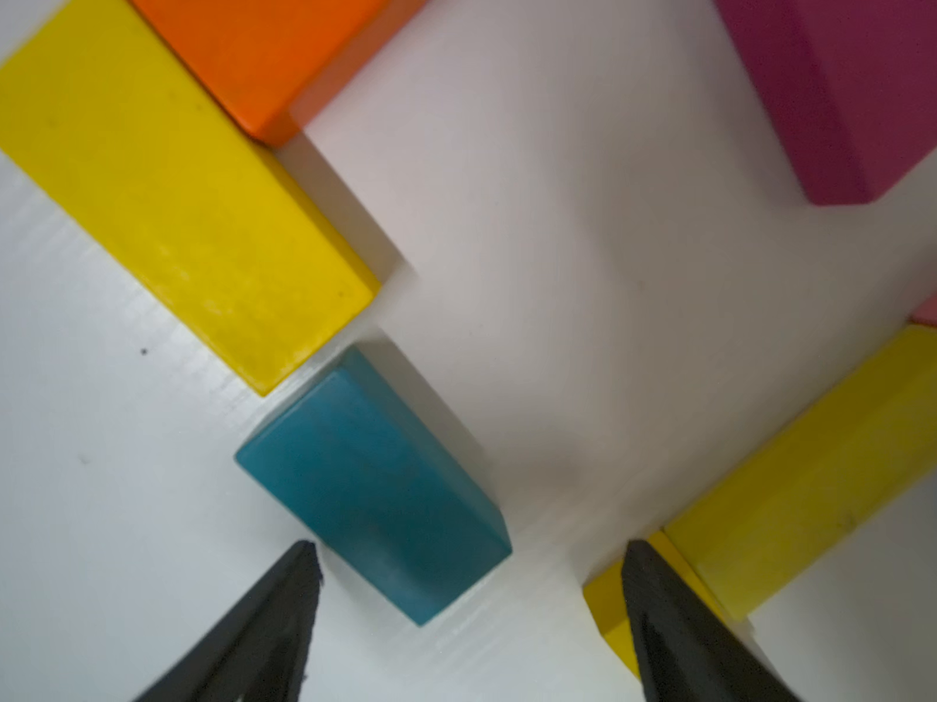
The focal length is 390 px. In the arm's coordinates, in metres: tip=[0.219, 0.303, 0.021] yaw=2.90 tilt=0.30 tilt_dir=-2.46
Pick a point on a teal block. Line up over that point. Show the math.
Teal block: pixel (373, 473)
Spot straight below the gripper: (465, 572)
Offset right in the image ~ -0.021 m
Offset up in the image ~ 0.027 m
Image right, in the arm's axes = (cos(yaw), sin(yaw)) = (cos(2.90), sin(2.90)) = (-0.971, 0.239)
Image up, in the arm's axes = (-sin(yaw), cos(yaw)) = (-0.239, -0.971)
Move = offset right * image right + offset up * image up = -0.021 * (-0.971, 0.239) + 0.027 * (-0.239, -0.971) = (0.014, -0.031) m
New position = tip + move = (0.219, 0.303) + (0.014, -0.031) = (0.233, 0.272) m
Distance to move = sqrt(0.014**2 + (-0.031)**2) = 0.034 m
Lined up before moving (within 0.02 m)? 0.034 >= 0.02, so no
